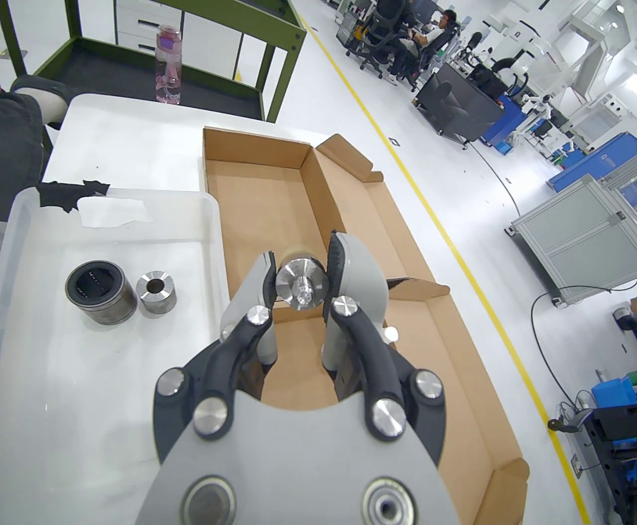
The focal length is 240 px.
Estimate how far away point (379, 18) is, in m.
3.116
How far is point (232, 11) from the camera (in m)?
0.498
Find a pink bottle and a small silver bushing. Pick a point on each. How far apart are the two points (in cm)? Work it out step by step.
Pink bottle: at (167, 70), depth ~ 68.7 cm
Small silver bushing: at (156, 293), depth ~ 28.4 cm
Gap in the image plane ~ 65.0 cm
Depth gap = 68.7 - 28.4 = 40.3 cm
Total distance = sqrt(gap in the image plane**2 + depth gap**2) = sqrt(65.0**2 + 40.3**2) = 76.5 cm
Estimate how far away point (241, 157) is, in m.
0.477
